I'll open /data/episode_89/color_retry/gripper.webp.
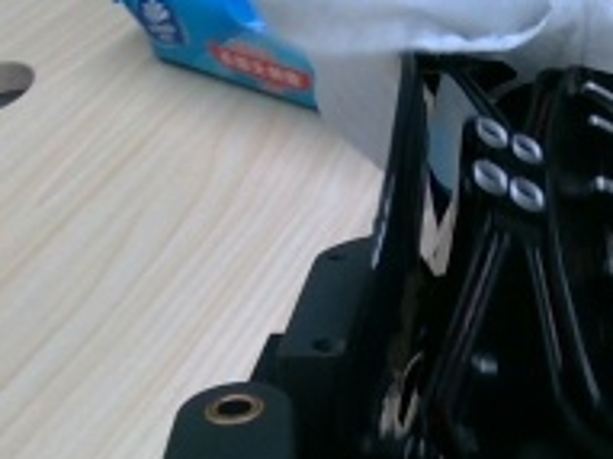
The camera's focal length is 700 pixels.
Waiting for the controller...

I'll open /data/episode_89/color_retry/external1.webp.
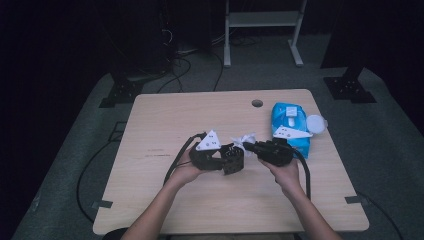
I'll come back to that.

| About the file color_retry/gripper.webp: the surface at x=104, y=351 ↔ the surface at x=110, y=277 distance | 3.5 cm. |
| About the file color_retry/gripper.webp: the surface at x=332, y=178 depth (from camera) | 30.5 cm. |
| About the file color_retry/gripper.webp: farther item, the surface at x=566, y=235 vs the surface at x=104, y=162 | The surface at x=104, y=162. |
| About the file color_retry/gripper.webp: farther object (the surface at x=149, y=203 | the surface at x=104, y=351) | The surface at x=149, y=203. |
